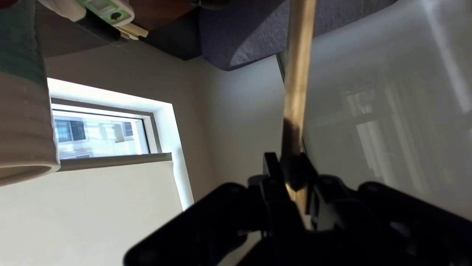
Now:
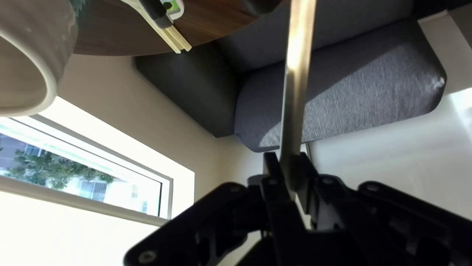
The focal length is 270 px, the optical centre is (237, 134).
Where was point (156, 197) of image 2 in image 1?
[141, 133]
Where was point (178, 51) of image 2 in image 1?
[135, 37]
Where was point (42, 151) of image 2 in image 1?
hidden
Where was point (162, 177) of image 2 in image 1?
[141, 114]
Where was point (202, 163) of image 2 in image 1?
[177, 93]
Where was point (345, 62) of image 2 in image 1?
out of view
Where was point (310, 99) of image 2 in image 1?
[274, 9]
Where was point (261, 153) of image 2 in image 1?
[233, 71]
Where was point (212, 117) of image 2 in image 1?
[176, 42]
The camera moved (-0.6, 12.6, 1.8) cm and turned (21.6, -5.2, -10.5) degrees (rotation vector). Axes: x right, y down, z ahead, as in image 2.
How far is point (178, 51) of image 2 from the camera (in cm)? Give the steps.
Match in image 1: (135, 37)
Lens distortion: small
Corrected for the turn = (135, 37) rotated by (-21.6, 5.2, 10.5) degrees = (177, 130)
Shift in y = 130 - 51 = 79 px
Pixels from centre = 130 - 134 = -4 px
Depth = (focal length · move down - pixels from centre · move ahead) / shift = (270 · 12.6 - (-4) · 1.8) / 79 = (3402 - (-7.2)) / 79 = 3409.2 / 79 = 43.2 cm
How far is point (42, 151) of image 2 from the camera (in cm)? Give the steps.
Match in image 1: hidden, so can't triangulate
Depth ≈ 92.1 cm
